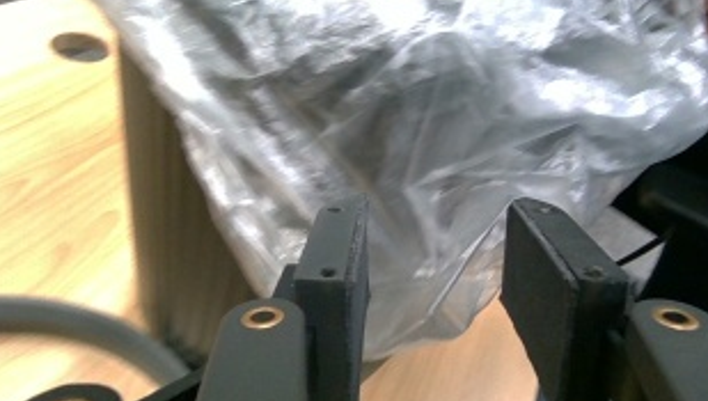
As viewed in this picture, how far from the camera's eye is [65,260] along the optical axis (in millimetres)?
347

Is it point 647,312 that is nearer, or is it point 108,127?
point 647,312

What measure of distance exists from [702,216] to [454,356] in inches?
10.55

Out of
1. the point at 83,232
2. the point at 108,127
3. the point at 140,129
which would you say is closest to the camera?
the point at 140,129

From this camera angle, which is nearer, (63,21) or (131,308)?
(131,308)

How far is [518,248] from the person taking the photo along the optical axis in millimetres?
95

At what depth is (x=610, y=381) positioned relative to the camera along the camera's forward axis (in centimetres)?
7.3

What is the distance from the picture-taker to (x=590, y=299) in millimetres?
72

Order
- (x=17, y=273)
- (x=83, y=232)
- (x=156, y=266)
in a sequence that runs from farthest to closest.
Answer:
1. (x=83, y=232)
2. (x=17, y=273)
3. (x=156, y=266)

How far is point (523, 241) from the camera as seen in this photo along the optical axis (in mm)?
92

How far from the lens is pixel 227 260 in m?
0.230

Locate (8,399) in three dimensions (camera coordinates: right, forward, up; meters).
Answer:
(-0.187, 0.282, -0.109)

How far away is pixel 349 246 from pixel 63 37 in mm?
524

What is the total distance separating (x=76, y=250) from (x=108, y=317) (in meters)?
0.065

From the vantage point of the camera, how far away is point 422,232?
0.524 ft

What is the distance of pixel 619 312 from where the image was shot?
2.85 inches

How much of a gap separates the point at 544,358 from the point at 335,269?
0.040 metres

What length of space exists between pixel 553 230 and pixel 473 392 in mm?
323

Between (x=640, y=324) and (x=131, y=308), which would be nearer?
(x=640, y=324)

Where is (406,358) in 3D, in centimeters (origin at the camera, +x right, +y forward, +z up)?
(4.1, 37.6, -12.1)

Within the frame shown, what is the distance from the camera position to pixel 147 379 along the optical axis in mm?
310

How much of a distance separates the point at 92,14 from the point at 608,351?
23.56 inches

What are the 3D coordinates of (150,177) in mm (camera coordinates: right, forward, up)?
(-94, 240, 11)
